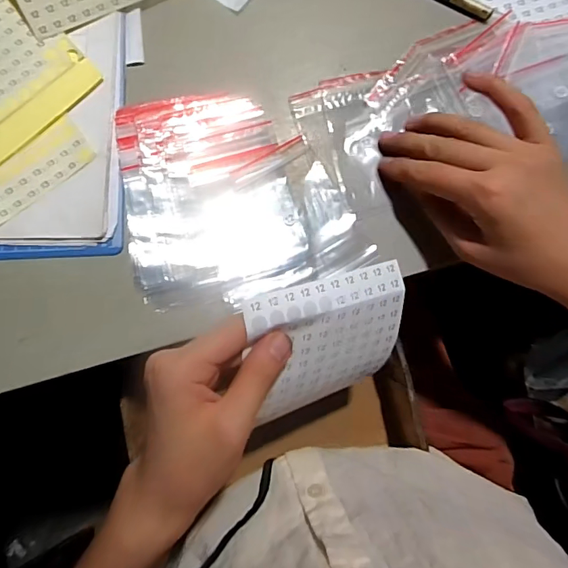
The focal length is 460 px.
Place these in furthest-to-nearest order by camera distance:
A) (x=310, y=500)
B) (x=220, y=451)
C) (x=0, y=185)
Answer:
(x=310, y=500)
(x=0, y=185)
(x=220, y=451)

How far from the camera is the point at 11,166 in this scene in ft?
1.053

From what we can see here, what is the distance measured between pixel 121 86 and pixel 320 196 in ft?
0.584

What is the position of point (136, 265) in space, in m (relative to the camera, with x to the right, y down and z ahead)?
(-0.105, -0.015, 0.324)

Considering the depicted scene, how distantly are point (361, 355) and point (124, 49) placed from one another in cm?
29.8

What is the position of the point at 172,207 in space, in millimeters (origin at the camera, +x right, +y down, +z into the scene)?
(-81, -57, 325)

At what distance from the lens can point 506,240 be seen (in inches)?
11.07

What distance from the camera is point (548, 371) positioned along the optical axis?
0.746 metres

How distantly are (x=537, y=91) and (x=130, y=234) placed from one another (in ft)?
1.108

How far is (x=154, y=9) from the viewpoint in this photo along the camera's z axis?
0.342m

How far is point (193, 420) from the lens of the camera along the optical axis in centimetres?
26.4

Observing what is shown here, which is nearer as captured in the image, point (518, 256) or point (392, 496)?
point (518, 256)

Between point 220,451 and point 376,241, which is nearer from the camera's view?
point 220,451

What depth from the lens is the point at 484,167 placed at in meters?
0.278

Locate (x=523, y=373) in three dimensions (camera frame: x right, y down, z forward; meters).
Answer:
(0.364, 0.129, 0.762)

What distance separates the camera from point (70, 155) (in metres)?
0.325

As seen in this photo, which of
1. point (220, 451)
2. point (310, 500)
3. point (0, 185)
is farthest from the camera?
point (310, 500)

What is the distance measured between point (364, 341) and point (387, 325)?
0.065ft

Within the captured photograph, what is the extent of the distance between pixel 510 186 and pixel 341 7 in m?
0.209

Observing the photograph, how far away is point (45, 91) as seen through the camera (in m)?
0.323

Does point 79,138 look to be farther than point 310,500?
No

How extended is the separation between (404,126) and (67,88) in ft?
0.857

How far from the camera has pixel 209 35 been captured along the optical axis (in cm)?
34.5
